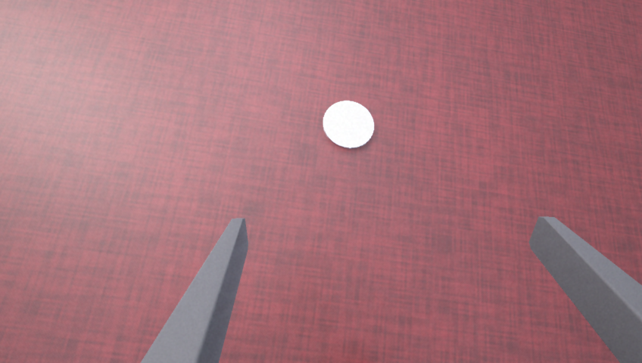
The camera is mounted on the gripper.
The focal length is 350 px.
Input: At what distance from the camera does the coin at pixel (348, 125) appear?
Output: 0.160 m
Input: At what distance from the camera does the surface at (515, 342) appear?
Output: 0.142 m
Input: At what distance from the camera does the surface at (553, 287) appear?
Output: 0.151 m
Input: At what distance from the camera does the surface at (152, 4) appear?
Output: 0.169 m
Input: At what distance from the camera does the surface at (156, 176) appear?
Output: 0.144 m
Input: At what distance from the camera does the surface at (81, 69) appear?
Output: 0.154 m
